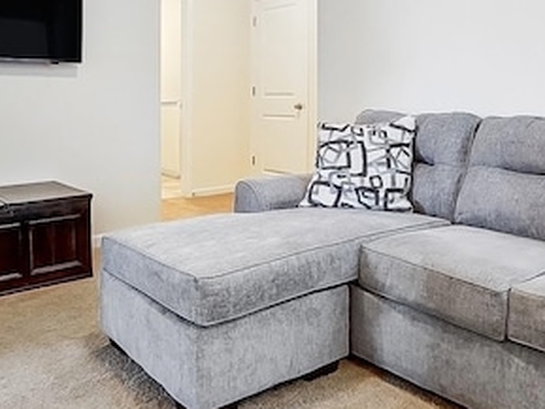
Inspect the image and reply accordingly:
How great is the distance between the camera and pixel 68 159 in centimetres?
396

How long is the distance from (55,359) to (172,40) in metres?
5.09

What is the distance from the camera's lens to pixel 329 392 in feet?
6.86

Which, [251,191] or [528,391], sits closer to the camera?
[528,391]

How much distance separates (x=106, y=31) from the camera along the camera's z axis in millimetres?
3969

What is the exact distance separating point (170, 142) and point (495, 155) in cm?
533

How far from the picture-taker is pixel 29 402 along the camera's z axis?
6.98 feet

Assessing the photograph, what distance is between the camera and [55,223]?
333 centimetres

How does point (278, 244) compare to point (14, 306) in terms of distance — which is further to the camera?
point (14, 306)

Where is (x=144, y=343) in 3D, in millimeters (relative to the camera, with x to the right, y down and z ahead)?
(-424, 461, 2136)

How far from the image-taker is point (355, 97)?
3.54m

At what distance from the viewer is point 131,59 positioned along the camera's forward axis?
410 cm

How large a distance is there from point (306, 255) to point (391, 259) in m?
0.29

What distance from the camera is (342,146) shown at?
9.11ft

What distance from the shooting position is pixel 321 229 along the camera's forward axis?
224 centimetres

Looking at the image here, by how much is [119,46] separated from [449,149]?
8.12 ft

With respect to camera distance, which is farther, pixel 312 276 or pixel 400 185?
pixel 400 185

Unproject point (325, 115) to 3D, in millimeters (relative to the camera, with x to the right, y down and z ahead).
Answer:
(355, -588, 3819)

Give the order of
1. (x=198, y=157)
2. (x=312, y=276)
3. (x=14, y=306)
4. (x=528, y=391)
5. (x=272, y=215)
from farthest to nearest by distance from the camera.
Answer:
(x=198, y=157) > (x=14, y=306) > (x=272, y=215) > (x=312, y=276) > (x=528, y=391)

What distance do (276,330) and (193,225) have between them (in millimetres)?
579

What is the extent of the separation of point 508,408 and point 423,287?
41cm

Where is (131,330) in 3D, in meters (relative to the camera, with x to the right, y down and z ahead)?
(-0.49, 0.43, 2.23)

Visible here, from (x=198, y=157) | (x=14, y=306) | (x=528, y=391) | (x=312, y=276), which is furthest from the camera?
(x=198, y=157)
